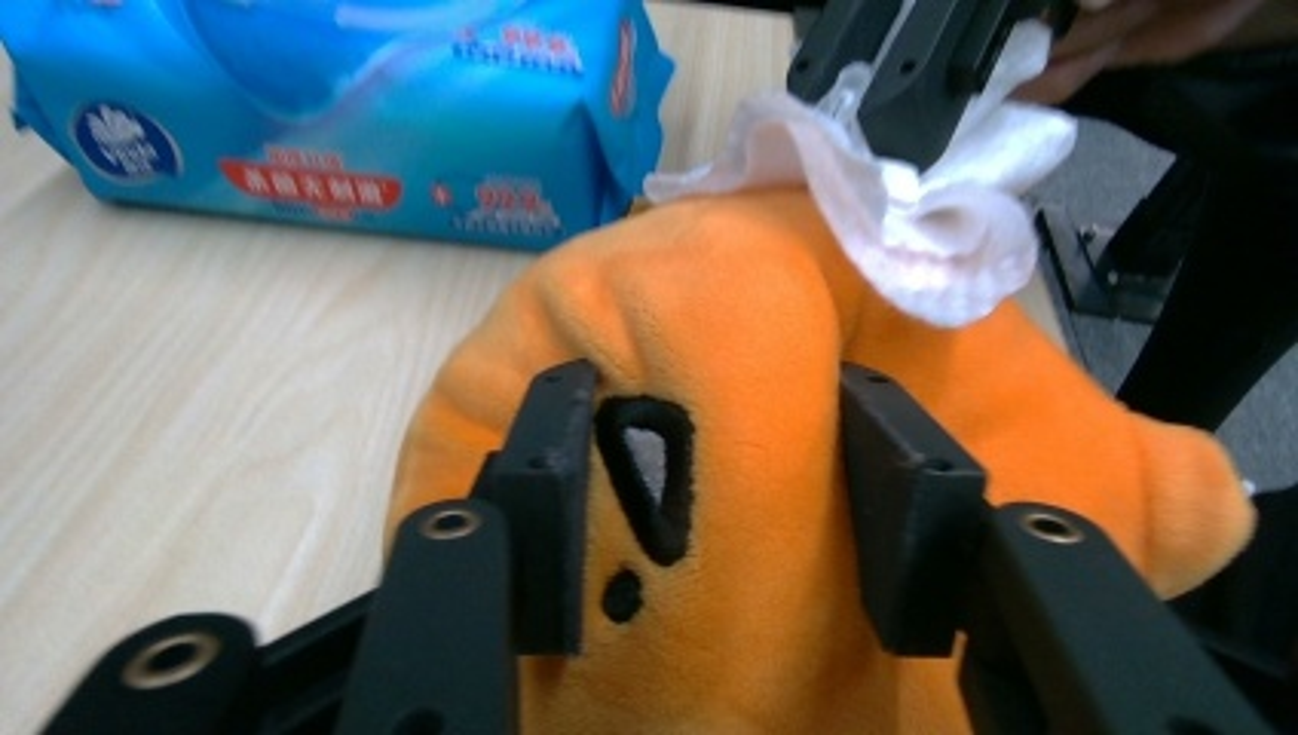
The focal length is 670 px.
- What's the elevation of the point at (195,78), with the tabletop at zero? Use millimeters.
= 56
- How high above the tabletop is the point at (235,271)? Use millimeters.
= 0
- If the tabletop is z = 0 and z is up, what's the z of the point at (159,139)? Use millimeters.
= 36
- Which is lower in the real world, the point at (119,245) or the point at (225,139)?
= point at (119,245)
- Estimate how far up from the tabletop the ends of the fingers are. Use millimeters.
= 75
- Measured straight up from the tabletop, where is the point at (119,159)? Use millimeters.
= 27
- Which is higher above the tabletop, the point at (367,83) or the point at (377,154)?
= point at (367,83)
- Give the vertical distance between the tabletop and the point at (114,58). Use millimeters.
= 59
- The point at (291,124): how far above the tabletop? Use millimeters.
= 46
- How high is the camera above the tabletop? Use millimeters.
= 167
